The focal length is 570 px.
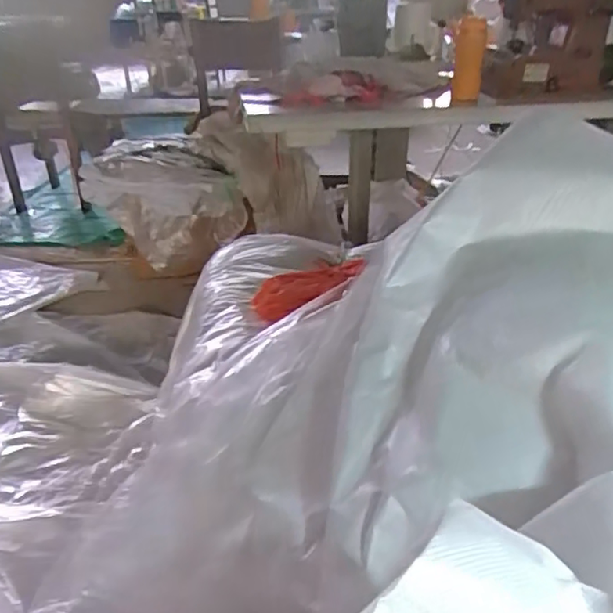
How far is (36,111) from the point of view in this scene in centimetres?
251.6

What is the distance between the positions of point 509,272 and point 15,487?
1.067 meters

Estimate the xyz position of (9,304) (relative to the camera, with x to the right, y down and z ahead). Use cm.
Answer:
(-94.3, -0.8, 182.0)

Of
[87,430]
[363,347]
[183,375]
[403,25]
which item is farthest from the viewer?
[403,25]

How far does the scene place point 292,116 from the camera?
47.97 inches

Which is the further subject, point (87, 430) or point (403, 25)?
point (403, 25)

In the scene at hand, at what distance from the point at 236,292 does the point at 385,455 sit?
23.38 inches

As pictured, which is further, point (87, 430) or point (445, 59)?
point (445, 59)

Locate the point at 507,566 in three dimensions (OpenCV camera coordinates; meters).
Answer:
(0.104, 0.135, 0.299)

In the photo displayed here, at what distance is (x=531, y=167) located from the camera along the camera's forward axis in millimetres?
595

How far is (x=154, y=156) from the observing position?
5.758 feet

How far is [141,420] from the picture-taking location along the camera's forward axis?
1.266 metres

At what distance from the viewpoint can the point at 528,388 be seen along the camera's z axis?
0.460 meters

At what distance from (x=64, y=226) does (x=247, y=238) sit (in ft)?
4.831

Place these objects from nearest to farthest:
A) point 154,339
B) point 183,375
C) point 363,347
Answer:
point 363,347, point 183,375, point 154,339

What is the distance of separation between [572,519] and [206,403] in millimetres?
452

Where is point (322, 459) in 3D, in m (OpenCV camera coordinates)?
(0.017, 0.155, 0.582)

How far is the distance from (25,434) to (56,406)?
3.97 inches

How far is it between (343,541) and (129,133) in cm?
244.1

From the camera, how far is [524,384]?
464 millimetres

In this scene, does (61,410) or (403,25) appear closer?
(61,410)

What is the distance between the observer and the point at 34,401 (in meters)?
1.385

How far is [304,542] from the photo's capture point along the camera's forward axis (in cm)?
54.2
